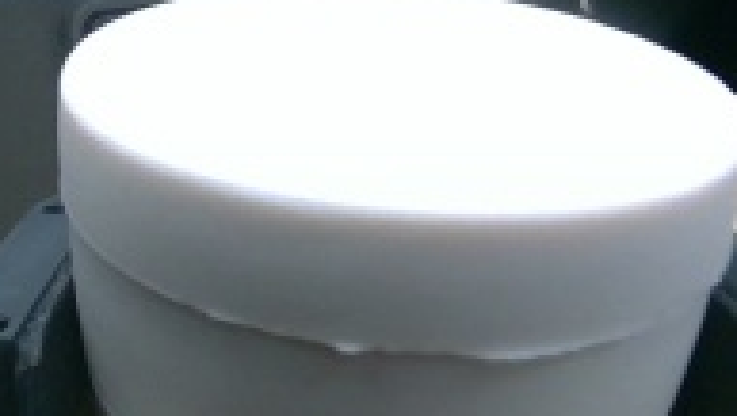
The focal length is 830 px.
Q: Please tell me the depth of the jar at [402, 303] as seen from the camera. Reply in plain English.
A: It's about 5.8 cm away.
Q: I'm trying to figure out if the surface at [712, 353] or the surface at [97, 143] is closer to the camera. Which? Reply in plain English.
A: The surface at [97, 143], it seems.
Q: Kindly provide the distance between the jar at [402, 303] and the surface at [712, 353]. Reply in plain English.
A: Approximately 4.1 cm.
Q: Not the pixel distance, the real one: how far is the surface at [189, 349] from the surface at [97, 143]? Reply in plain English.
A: About 1.8 cm, straight-line.
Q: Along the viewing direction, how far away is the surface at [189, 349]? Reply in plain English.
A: About 6.3 cm.
